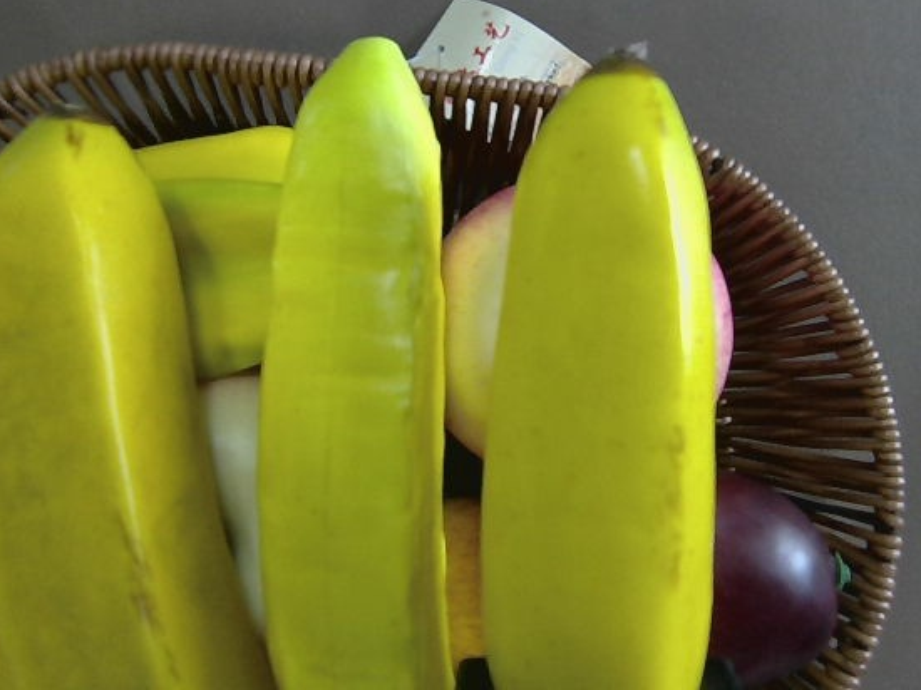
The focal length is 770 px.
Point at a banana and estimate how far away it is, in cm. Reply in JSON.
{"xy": [596, 540], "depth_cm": 11.5}
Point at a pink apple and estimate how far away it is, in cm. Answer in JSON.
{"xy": [478, 242], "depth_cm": 17.5}
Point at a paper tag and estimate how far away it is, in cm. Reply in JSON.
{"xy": [478, 37], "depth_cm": 24.6}
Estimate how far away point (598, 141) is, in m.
0.124
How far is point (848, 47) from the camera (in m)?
0.253
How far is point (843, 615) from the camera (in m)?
0.219
